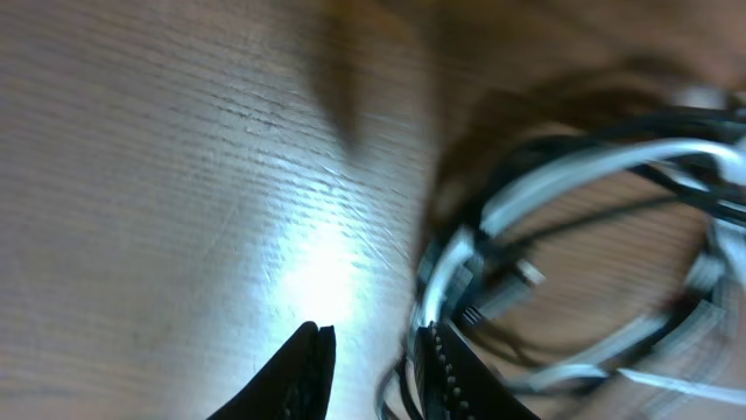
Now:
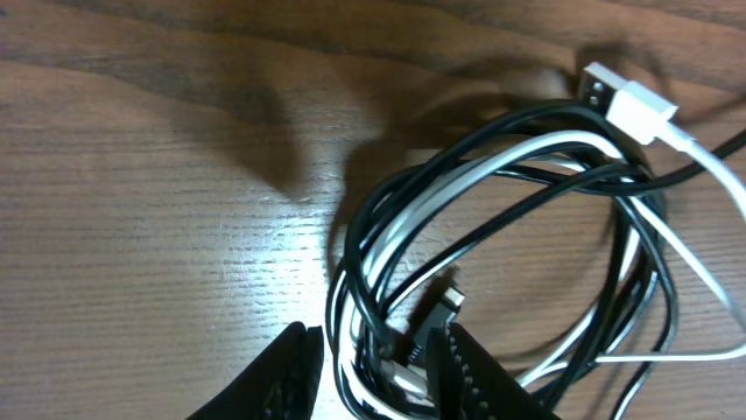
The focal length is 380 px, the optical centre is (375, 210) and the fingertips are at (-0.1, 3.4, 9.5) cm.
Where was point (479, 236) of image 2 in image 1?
[575, 224]
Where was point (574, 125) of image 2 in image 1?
[717, 138]
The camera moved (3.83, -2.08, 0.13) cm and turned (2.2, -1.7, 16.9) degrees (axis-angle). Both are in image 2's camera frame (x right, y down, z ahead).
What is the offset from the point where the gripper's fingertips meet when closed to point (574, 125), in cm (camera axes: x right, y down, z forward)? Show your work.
Match in image 1: (717, 138)
Lens distortion: small
Corrected for the turn = (717, 138) rotated by (-2.2, 1.7, -16.9) degrees = (699, 52)
Parallax in x = 699 - 574 = 125 px
Pixels from centre = 699 - 375 = 324 px
Depth = (focal length × move right - pixels from centre × move ahead) / parallax = (380 × 3.83 - 324 × 0.13) / 125 = (1455.4 - 42.12) / 125 = 1413.28 / 125 = 11.3 cm
Right of the camera = (x - centre x) × depth / focal length = (574 - 375) × 11.3 / 380 = 5.9 cm
Down from the camera = (y - centre y) × depth / focal length = (125 - 210) × 11.3 / 380 = -2.5 cm
Offset = (right, down, depth) - fingertips = (5.9, -2.5, 11.3) - (-0.1, 3.4, 9.5) = (6.0, -5.9, 1.8) cm
Between the fingers? no
